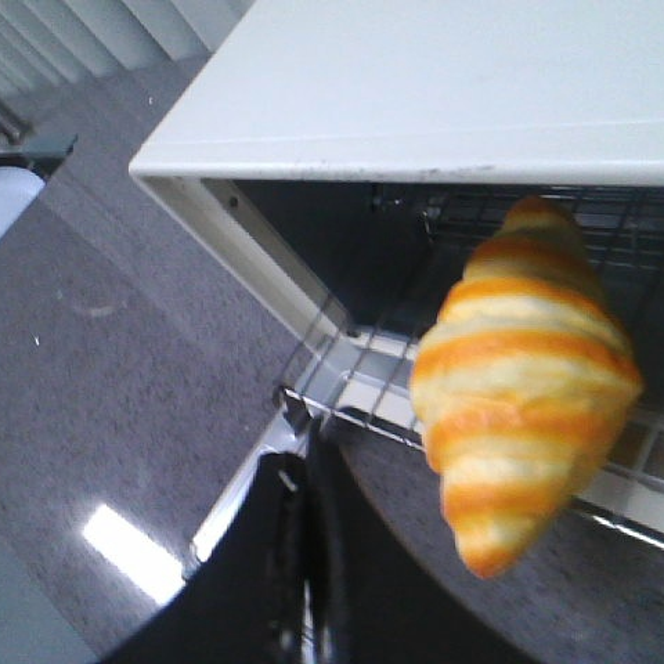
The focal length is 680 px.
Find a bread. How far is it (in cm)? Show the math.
Pixel: (526, 381)
Endpoints: (426, 334), (610, 447)
Size in the image = √((610 − 426)² + (447 − 334)²) = 216 px
Physical size ≈ 7.4 cm
Depth = focal length × physical size ÷ size in the image = 680 × 7.4 ÷ 216 = 23.3 cm
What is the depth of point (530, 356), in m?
0.22
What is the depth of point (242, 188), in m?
0.32
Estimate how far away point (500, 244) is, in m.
0.27
